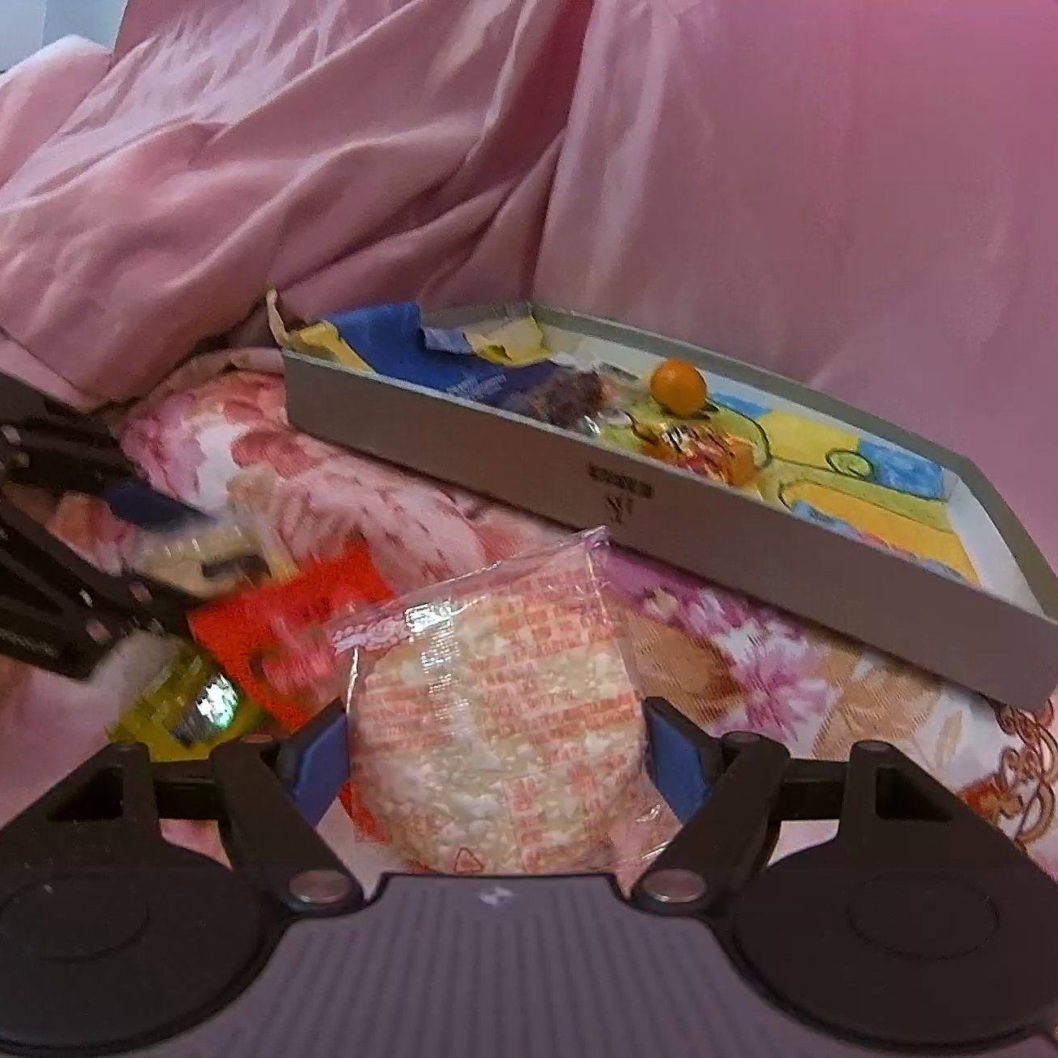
The width across the small orange at (676,383) works out to 0.04m.
Checking the small orange at (676,383) against the round rice cake at (500,736), the one with less depth is the round rice cake.
